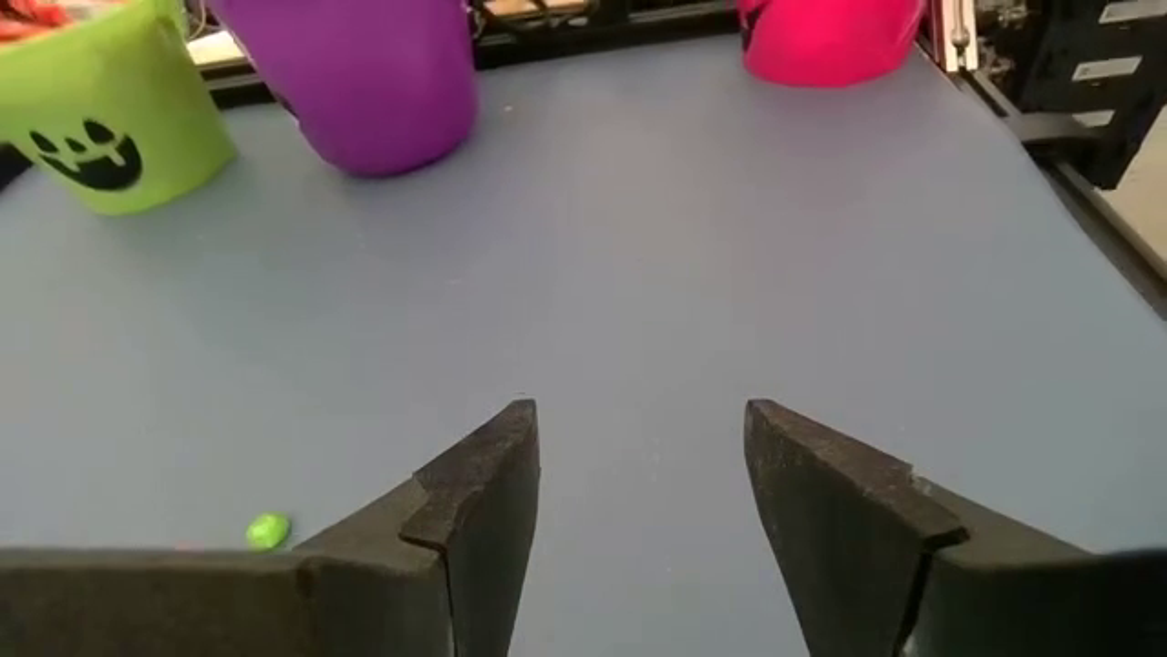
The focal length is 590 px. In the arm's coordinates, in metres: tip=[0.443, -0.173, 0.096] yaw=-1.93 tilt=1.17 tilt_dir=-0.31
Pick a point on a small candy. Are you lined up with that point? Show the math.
Small candy: at (268, 528)
Where the gripper would land if it went straight down: (663, 635)
Offset right in the picture ≈ -0.140 m
Offset up in the picture ≈ 0.041 m
Picture right, in the arm's axes = (cos(yaw), sin(yaw)) = (cos(-1.93), sin(-1.93)) = (-0.352, -0.936)
Picture up, in the arm's axes = (-sin(yaw), cos(yaw)) = (0.936, -0.352)
Move = offset right · picture right + offset up · picture up = -0.140 · (-0.352, -0.936) + 0.041 · (0.936, -0.352) = (0.088, 0.117) m
Goal = tip + move = (0.443, -0.173) + (0.088, 0.117) = (0.531, -0.056) m
Length of the move = √(0.088² + 0.117²) = 0.146 m
Lined up (within 0.02 m)? 0.146 ≥ 0.02, so no
